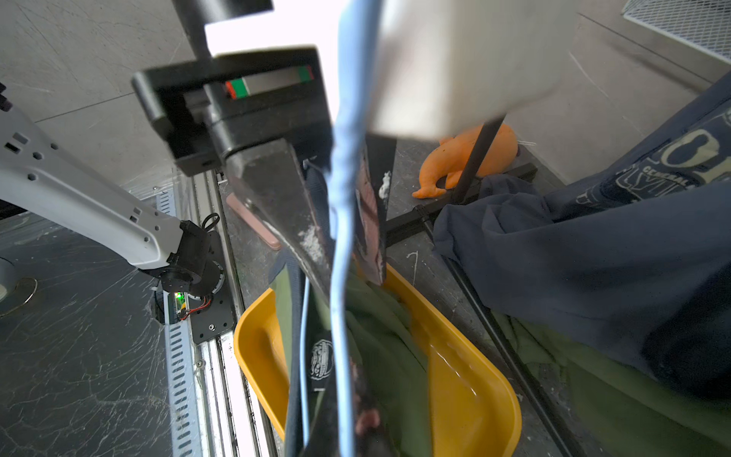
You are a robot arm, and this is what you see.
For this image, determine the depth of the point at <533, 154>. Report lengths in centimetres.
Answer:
62.2 cm
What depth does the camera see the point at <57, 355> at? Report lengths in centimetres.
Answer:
42.8 cm
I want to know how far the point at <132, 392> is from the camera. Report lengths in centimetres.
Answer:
39.9 cm
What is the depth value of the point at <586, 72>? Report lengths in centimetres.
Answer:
47.9 cm
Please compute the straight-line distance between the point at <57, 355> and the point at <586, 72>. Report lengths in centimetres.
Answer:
104.7 cm
